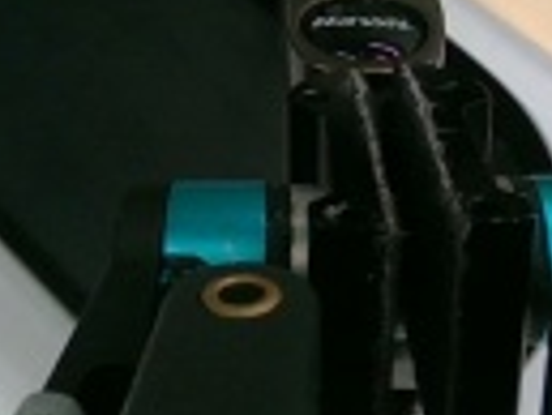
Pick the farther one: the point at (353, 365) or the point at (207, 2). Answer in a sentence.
The point at (207, 2) is the more distant one.

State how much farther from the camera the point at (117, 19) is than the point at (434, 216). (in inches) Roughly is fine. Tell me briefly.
11 inches.

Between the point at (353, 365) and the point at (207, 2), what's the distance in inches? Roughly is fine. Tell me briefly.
Straight line: 11 inches.

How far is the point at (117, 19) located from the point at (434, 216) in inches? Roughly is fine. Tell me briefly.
approx 11 inches

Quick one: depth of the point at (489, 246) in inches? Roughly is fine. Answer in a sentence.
The depth is 3 inches.

